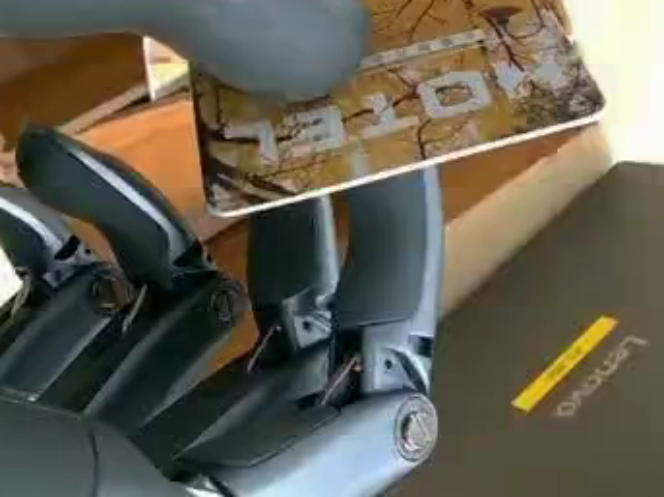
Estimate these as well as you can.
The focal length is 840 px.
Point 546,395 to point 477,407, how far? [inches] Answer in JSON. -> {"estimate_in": 1.5}
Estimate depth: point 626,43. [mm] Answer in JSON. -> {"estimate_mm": 546}
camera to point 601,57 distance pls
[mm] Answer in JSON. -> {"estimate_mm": 537}
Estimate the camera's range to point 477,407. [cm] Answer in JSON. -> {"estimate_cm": 43.9}
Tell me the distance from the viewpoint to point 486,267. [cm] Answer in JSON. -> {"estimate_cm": 54.0}
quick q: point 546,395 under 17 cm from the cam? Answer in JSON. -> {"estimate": false}
